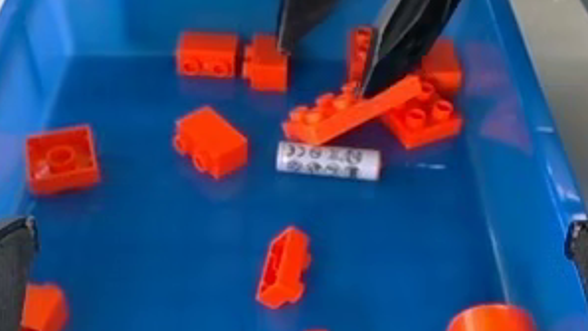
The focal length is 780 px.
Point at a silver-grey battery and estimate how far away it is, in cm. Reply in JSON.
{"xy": [307, 161], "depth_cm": 33.6}
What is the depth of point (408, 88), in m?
0.34
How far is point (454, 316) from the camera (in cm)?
28.5
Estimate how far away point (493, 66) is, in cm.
32.0
